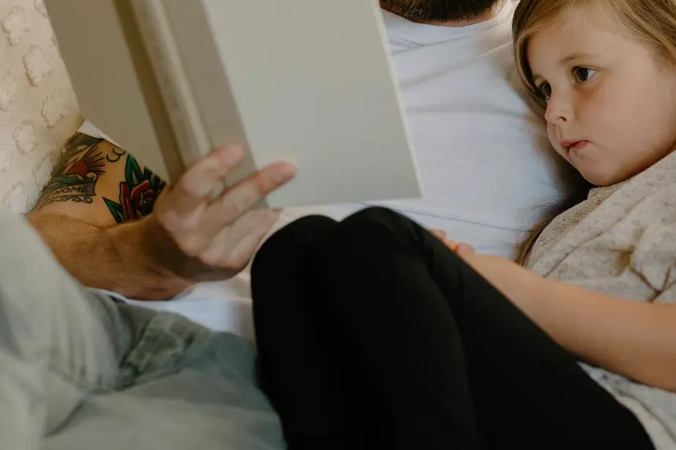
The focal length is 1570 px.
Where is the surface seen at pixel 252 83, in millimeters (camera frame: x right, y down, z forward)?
(-62, -103, 1142)

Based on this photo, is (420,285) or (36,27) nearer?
(420,285)

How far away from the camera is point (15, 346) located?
1.13 m

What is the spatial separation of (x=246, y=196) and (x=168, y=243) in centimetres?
15

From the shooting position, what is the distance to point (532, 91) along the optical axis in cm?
166

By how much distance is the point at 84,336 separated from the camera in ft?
4.13

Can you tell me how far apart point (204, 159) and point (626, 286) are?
0.39 meters

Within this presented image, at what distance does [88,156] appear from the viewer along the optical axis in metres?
1.71

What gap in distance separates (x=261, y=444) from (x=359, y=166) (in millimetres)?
251

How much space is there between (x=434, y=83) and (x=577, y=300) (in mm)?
446

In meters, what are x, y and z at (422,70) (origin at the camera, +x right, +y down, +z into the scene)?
(0.09, -0.17, 1.69)

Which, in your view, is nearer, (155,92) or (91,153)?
(155,92)

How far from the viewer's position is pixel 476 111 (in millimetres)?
1648

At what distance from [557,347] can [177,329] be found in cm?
34

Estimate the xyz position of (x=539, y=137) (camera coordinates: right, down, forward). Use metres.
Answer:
(0.21, -0.09, 1.64)

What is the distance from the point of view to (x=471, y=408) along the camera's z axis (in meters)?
1.20

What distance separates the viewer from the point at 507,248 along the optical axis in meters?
1.59

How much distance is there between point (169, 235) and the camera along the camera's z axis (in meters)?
1.33

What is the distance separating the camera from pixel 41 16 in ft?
6.23

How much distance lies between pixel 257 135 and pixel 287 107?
0.04 meters
